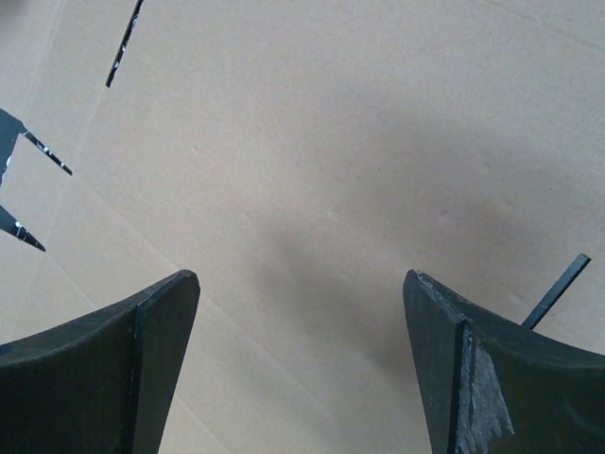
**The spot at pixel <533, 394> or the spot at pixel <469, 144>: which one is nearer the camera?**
spot at pixel <533, 394>

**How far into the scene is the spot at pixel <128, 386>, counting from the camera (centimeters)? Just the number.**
9.5

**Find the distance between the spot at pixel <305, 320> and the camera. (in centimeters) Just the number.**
19.6

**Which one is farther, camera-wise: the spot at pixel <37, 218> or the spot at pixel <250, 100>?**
spot at pixel <37, 218>

